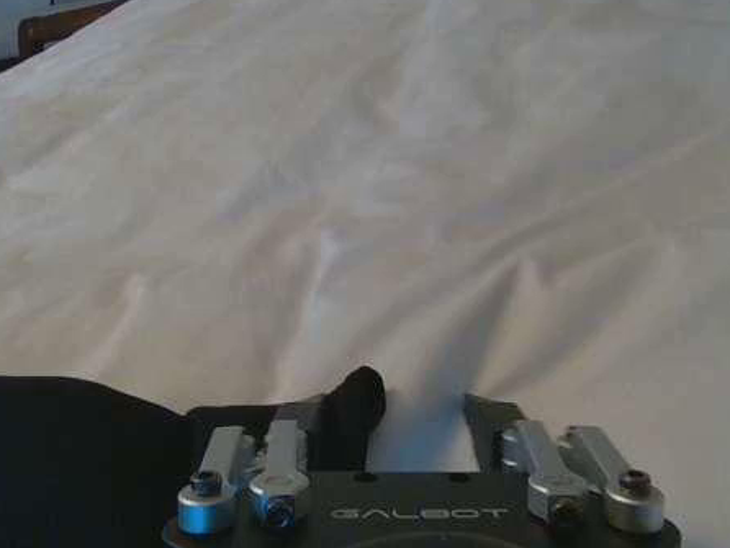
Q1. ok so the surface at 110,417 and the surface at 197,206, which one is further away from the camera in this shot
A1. I'd go with the surface at 197,206.

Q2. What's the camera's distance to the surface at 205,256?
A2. 35.7 cm.

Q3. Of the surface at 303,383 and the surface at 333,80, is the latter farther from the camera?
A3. yes

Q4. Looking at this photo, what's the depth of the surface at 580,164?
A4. It's 33.8 cm away.

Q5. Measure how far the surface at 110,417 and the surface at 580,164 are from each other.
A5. About 25.7 cm apart.

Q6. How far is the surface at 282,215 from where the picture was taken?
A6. Approximately 37.7 cm.

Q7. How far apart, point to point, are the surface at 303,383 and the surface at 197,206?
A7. Best guess: 19.5 cm.

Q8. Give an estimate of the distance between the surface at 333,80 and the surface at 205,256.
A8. Estimated: 22.8 cm.

